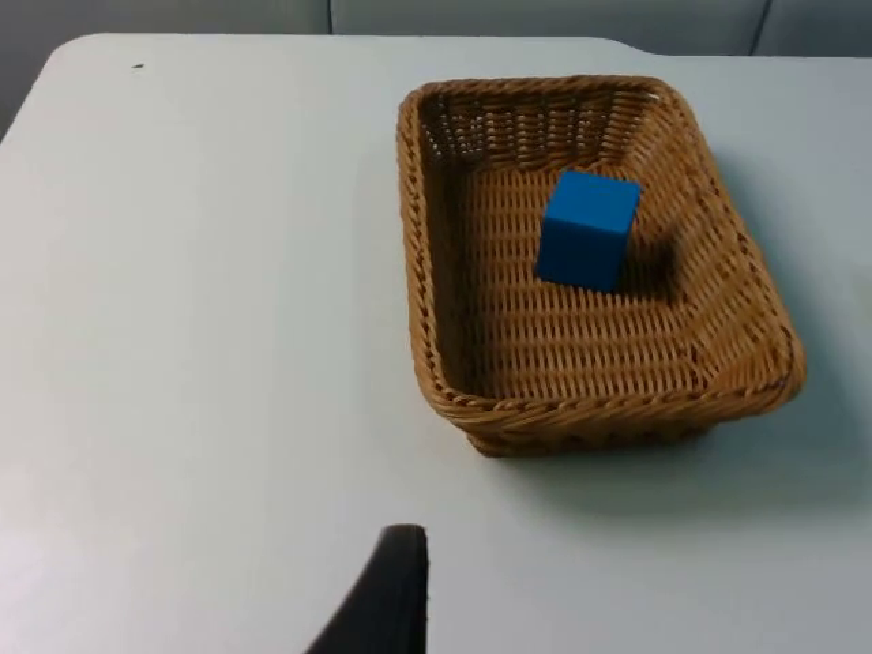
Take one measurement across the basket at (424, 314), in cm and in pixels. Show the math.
True size ≈ 20.0 cm
Opposite edges: (407, 276), (752, 240)
Apparent size = sqrt((752 - 407)^2 + (276 - 240)^2) = 347 px
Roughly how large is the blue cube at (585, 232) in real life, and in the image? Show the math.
True size ≈ 7.0 cm
Opposite edges: (575, 285), (597, 174)
Apparent size = sqrt((597 - 575)^2 + (285 - 174)^2) = 113 px
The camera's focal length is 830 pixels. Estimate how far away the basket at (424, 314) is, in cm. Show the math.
Distance from the camera = focal length * true size / apparent size = 830 * 20.0 / 347 = 47.8 cm
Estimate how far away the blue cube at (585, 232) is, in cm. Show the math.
Distance from the camera = focal length * true size / apparent size = 830 * 7.0 / 113 = 51.4 cm
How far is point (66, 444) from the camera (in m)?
0.468
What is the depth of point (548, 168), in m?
0.622
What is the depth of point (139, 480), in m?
0.454
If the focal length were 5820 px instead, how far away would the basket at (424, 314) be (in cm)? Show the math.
Distance from the camera = focal length * true size / apparent size = 5820 * 20.0 / 347 = 335.4 cm
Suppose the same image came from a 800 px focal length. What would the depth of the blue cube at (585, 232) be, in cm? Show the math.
Distance from the camera = focal length * true size / apparent size = 800 * 7.0 / 113 = 49.6 cm
